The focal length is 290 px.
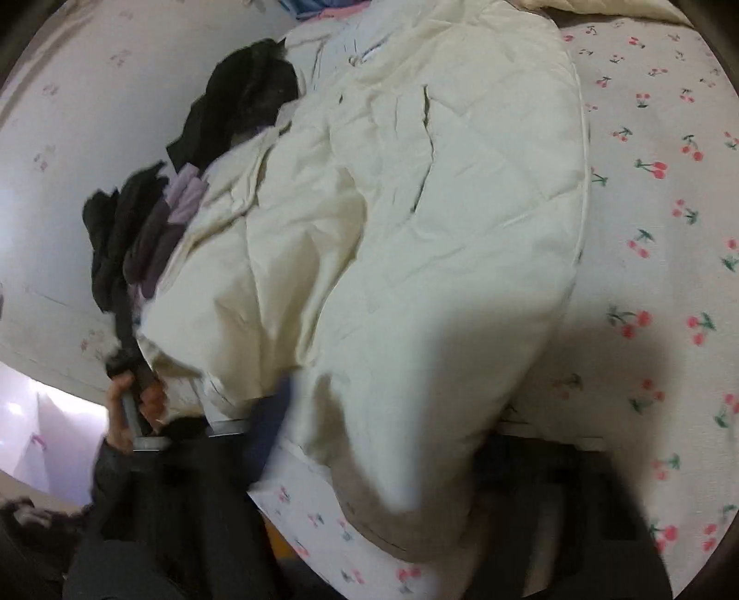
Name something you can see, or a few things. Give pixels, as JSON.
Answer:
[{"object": "jacket", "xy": [416, 208]}]

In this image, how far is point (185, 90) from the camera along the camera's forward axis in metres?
0.792

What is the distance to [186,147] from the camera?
657 mm

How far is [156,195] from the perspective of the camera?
52.4 centimetres

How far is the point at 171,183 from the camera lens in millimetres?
521

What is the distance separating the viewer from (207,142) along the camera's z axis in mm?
653

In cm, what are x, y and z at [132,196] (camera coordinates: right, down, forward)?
(-56.2, -24.8, 47.7)

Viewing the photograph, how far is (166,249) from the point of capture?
52.3cm

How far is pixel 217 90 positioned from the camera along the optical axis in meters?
0.547

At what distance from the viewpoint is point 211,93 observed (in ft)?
1.785
